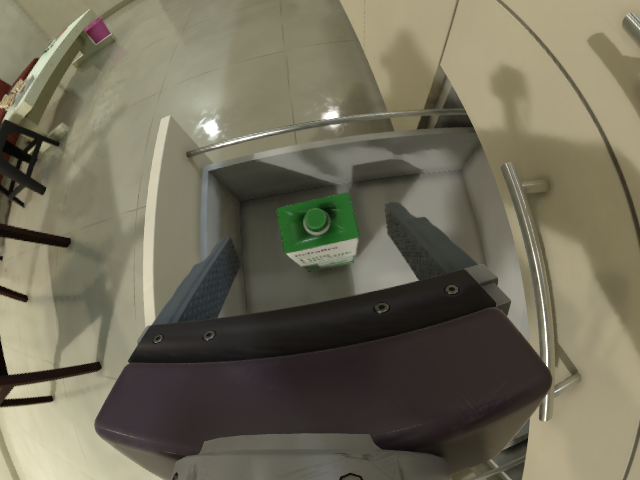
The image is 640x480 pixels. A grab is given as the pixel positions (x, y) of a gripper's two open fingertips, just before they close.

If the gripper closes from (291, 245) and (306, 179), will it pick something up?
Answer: No

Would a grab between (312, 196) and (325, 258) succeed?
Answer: Yes

